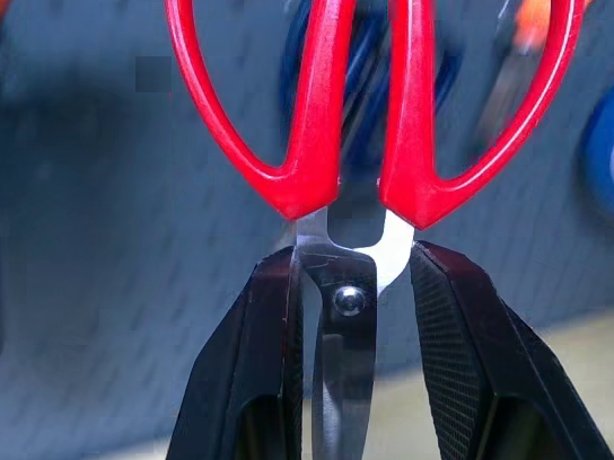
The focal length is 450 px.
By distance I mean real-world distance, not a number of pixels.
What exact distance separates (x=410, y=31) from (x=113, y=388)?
315 millimetres

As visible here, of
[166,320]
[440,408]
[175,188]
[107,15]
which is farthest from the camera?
[166,320]

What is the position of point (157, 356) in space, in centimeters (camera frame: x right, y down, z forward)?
(-10.2, 8.7, 30.6)

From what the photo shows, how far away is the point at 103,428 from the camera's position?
325 millimetres

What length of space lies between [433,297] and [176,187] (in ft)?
0.615

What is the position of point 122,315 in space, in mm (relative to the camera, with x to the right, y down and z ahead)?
(-115, 53, 279)

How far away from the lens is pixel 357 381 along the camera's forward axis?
0.094 m

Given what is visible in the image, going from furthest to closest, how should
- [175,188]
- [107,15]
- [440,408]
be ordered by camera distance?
[175,188], [107,15], [440,408]

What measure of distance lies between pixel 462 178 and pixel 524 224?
237 mm

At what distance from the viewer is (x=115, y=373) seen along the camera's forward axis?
12.00 inches

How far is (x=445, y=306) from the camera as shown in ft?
0.248

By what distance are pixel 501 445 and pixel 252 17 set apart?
0.663 ft

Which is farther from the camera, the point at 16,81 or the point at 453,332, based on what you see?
the point at 16,81

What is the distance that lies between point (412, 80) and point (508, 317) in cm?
4.3

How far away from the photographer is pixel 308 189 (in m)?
0.085

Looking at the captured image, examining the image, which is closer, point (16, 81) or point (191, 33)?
point (191, 33)

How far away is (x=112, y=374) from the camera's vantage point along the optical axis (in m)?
0.304

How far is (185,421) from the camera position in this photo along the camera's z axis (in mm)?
60

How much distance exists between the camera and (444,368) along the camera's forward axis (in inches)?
2.93

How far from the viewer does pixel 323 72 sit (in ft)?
0.253

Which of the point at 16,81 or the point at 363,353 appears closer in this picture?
the point at 363,353

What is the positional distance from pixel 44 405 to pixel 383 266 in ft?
0.991

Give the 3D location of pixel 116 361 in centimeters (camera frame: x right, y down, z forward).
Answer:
(-12.7, 8.8, 29.9)
